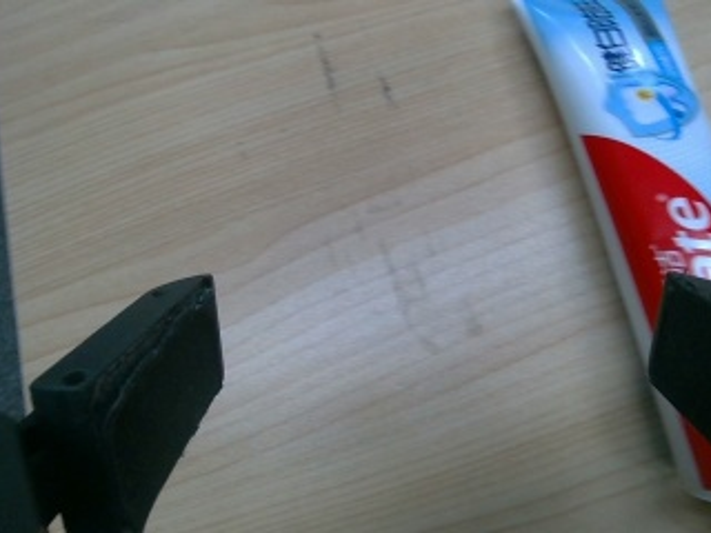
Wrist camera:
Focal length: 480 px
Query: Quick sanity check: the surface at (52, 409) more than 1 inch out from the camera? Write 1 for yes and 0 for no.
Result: 1
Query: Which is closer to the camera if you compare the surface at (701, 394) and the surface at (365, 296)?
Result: surface at (701, 394)
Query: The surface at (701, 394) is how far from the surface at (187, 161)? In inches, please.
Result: 7.5
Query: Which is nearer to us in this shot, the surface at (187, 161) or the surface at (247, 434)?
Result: surface at (247, 434)
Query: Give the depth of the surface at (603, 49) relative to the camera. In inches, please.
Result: 6.3
